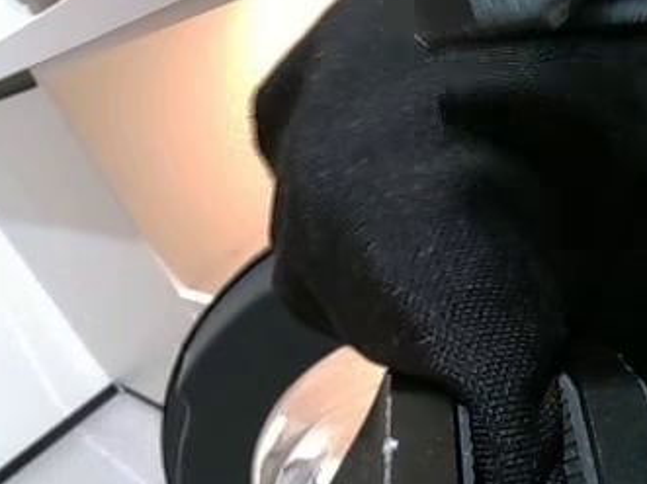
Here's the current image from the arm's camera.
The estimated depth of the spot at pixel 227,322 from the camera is 16 inches.
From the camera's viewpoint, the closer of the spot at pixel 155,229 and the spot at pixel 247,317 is the spot at pixel 247,317.
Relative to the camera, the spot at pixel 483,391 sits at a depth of 4 inches.
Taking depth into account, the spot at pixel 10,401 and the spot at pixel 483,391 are 72 inches apart.
